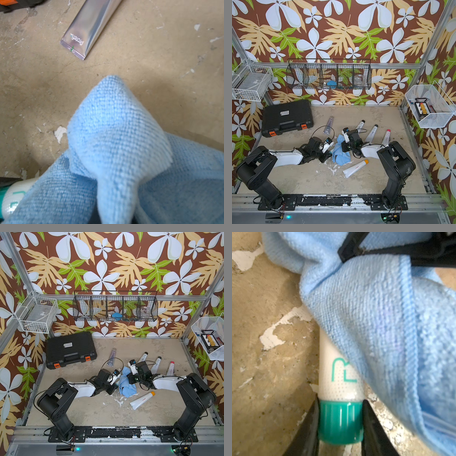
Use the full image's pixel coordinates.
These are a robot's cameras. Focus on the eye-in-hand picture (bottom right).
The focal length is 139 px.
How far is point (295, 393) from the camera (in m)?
0.104
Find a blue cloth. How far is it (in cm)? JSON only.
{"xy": [402, 325], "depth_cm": 6.2}
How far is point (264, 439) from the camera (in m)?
0.094
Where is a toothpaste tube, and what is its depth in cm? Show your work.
Location: (338, 370)
Opposite edges: (318, 386), (363, 387)
Apparent size = sqrt((363 - 318)**2 + (387 - 386)**2) = 45 px
Actual size ~ 2.7 cm
Depth = focal length * actual size / apparent size = 139 * 2.7 / 45 = 8.3 cm
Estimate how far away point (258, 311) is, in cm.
11.4
